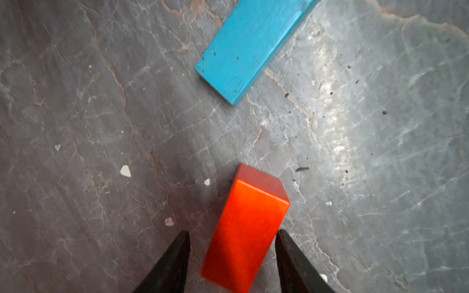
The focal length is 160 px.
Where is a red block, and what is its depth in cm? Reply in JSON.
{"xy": [258, 203], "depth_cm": 8.2}
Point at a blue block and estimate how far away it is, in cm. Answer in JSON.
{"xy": [261, 21], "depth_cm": 8.3}
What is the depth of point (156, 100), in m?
0.11
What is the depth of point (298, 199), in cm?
10.9
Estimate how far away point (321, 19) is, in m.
0.09
